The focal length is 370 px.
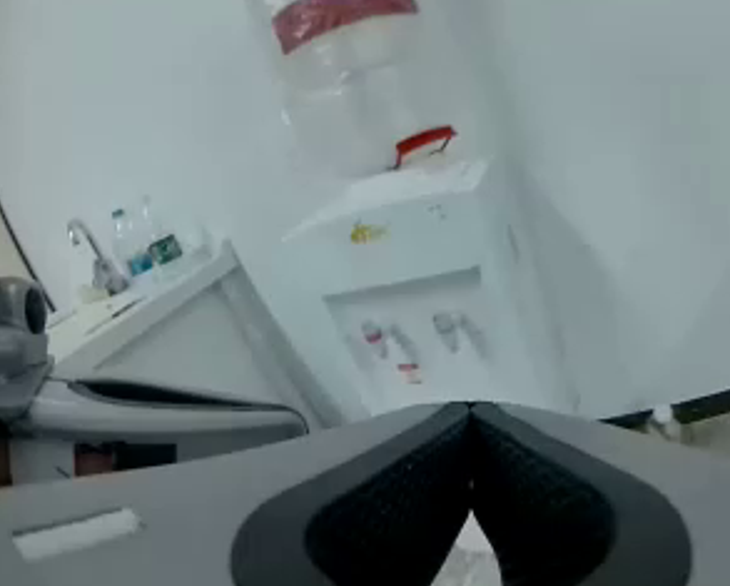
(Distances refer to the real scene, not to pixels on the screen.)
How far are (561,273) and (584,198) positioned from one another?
15.4 cm

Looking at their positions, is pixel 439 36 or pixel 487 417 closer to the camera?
pixel 487 417

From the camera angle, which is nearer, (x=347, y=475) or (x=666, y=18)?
(x=347, y=475)

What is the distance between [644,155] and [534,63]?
0.24 meters

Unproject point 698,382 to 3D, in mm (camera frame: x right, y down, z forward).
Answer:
(728, 251, 653)

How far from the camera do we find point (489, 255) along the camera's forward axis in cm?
44.4

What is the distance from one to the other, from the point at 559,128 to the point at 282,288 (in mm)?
728

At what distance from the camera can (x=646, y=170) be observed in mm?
469

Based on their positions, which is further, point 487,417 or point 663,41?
point 663,41

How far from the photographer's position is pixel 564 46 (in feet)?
1.38

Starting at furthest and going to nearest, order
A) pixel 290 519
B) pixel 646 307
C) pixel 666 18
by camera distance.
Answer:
pixel 646 307, pixel 666 18, pixel 290 519

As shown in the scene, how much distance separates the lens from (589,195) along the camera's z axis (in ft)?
1.75

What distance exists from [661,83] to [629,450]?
60.3cm

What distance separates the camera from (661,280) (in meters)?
0.56

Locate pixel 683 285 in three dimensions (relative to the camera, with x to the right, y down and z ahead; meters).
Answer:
(0.586, 0.015, 0.548)

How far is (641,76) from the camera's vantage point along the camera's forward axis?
0.40 metres

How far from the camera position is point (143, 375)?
810 millimetres

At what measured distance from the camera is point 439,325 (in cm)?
55.4

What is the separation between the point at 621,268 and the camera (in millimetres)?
579

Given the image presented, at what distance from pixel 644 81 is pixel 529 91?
185mm

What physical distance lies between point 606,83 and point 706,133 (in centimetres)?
19.2

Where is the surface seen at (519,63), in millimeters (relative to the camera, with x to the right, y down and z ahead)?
(222, -345, 464)

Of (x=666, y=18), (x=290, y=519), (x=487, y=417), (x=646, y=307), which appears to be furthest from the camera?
(x=646, y=307)
